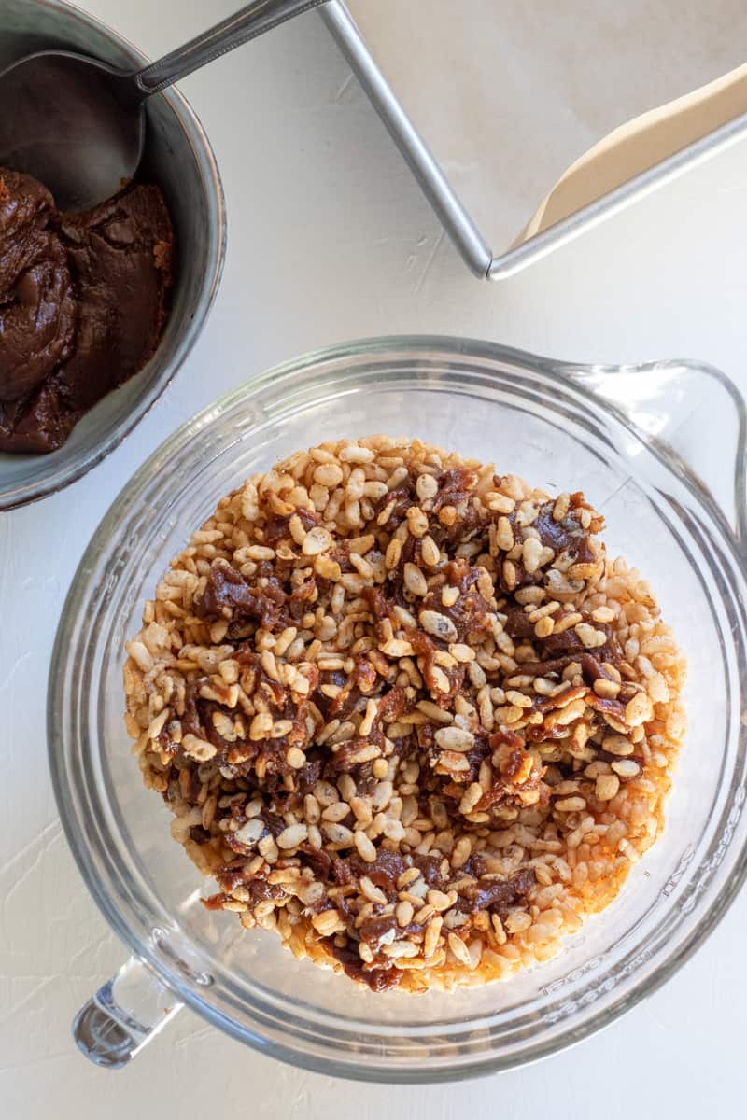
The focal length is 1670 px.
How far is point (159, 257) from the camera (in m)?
0.489
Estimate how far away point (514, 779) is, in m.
0.432
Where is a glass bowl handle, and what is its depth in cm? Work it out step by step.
Location: (123, 1015)
Edges: (86, 1057), (158, 979)
Apparent size = √((158 − 86)² + (1057 − 979)²) = 106 px
Actual size ≈ 2.9 cm
Distance = focal length × actual size / apparent size = 1670 × 2.9 / 106 = 45.7 cm
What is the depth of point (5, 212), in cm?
47.6
